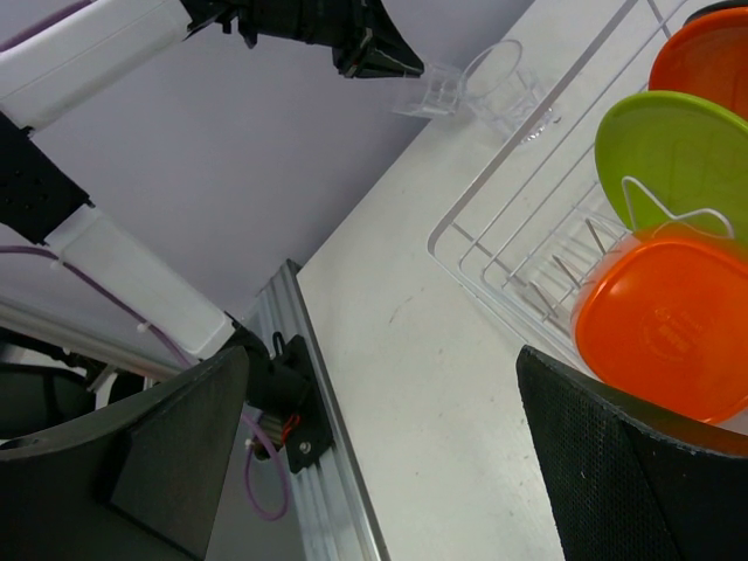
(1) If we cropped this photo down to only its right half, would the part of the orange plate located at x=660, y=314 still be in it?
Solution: Yes
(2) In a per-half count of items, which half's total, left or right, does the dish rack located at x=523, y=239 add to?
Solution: Right
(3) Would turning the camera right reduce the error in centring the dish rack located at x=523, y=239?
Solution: Yes
